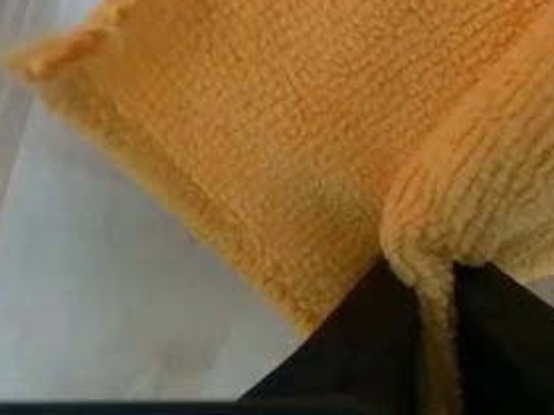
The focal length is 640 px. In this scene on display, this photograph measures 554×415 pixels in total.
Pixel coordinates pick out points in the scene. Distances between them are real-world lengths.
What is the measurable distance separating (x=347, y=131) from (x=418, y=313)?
0.034 metres

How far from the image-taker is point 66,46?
0.334 ft

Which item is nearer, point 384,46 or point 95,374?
point 384,46

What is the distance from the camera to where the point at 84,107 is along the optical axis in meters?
0.106

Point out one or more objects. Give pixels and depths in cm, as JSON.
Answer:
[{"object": "orange towel", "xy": [420, 242], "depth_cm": 9.2}]

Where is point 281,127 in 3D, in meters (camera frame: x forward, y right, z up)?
(0.104, 0.001, 0.013)

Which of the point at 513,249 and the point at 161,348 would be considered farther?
the point at 161,348

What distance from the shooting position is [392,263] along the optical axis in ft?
0.306

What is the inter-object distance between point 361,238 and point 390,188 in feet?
0.034

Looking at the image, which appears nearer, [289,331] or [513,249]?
[513,249]

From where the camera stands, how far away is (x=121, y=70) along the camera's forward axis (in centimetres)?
10.5

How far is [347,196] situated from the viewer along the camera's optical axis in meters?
0.106

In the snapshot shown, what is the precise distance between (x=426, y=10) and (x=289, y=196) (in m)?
0.037

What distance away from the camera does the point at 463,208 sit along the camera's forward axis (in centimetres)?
9.0

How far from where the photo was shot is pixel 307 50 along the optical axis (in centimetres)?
10.1

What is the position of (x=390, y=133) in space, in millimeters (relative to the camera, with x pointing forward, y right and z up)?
(102, 19, 12)

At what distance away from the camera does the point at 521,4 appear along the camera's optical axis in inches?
3.73

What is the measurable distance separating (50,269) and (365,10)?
71 millimetres
